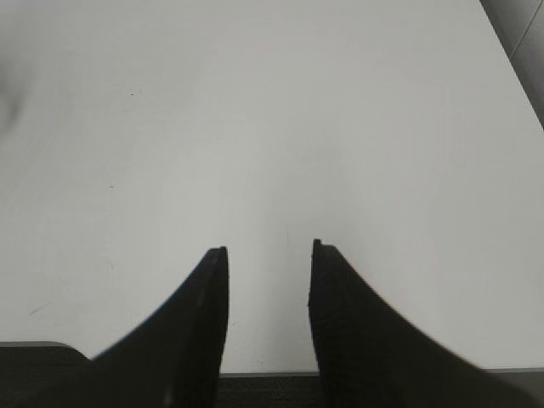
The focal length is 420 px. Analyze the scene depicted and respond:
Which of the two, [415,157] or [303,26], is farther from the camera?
[303,26]

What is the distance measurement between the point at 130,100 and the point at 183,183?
0.434 feet

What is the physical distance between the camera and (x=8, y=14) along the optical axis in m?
0.554

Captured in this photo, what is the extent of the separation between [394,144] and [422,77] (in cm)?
10.7

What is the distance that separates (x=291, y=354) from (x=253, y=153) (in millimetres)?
195

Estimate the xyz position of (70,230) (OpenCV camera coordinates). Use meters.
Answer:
(-0.182, 0.038, 0.376)

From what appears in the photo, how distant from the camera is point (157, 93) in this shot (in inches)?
18.52

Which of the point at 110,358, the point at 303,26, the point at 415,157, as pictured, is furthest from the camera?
the point at 303,26

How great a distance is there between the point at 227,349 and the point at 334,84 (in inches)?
11.96

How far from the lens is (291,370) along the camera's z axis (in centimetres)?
31.0

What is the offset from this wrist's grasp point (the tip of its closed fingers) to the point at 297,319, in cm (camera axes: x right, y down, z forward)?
(1.9, 7.8, 20.9)

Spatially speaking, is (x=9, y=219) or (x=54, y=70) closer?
(x=9, y=219)

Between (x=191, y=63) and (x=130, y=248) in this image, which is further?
(x=191, y=63)

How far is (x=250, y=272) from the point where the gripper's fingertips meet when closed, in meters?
0.236

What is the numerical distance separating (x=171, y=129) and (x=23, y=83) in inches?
7.56

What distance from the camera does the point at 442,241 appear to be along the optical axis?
0.364 metres

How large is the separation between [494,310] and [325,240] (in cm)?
14.2

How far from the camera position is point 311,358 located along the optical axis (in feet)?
1.031

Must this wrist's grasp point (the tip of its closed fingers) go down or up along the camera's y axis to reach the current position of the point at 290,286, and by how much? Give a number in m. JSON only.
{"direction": "down", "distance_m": 0.056}

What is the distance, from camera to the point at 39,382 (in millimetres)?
305

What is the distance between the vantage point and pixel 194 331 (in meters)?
0.077

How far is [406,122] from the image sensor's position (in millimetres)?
439

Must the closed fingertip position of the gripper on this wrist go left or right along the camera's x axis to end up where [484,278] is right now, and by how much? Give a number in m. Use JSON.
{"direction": "right", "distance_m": 0.173}

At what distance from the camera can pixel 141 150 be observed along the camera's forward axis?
16.74 inches

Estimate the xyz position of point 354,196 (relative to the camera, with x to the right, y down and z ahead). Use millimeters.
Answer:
(75, 8, 390)

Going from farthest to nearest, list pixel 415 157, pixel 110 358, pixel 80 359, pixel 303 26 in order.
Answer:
pixel 303 26
pixel 415 157
pixel 80 359
pixel 110 358

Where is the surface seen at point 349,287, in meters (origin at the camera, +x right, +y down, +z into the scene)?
(0.017, 0.022, 0.093)
